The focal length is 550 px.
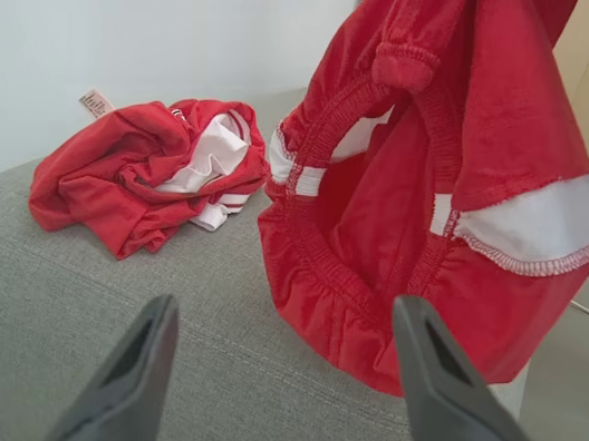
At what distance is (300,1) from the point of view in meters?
1.31

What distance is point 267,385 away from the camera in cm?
38.1

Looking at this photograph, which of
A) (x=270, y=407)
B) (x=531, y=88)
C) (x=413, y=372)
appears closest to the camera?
(x=413, y=372)

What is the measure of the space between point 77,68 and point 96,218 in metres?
0.40

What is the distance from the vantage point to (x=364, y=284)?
33.3cm

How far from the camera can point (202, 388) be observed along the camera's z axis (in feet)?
1.28

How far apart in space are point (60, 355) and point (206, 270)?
0.464 ft

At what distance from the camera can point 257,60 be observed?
120.7cm

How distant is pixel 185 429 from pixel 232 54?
0.86 meters

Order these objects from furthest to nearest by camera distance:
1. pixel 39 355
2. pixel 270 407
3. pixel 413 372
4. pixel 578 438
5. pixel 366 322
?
1. pixel 578 438
2. pixel 39 355
3. pixel 270 407
4. pixel 366 322
5. pixel 413 372

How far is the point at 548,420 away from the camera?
86.7 centimetres

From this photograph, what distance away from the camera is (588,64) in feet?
4.56

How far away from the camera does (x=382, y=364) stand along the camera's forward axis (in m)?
0.30

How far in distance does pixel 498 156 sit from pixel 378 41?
0.261 feet

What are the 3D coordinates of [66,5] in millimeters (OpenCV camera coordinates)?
(-292, -276, 722)

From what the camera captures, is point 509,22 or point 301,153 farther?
point 301,153

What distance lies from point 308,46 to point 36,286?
111.6cm

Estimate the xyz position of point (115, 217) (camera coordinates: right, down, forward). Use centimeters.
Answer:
(-14.6, -0.1, 44.4)

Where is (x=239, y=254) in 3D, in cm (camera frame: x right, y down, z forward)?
(-4.6, 3.0, 46.0)

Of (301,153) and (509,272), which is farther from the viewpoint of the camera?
(301,153)

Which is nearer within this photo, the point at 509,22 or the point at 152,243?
the point at 509,22

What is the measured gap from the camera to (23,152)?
718mm

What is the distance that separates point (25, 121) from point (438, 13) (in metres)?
0.61
